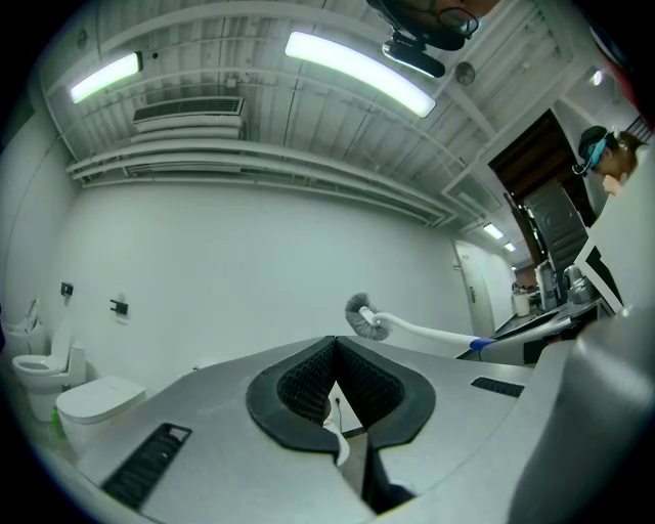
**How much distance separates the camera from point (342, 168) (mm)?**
~1361 millimetres

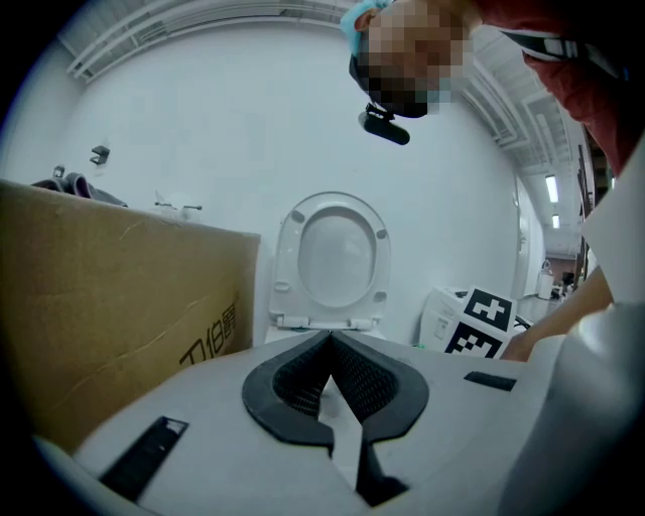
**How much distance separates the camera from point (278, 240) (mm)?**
~392 millimetres

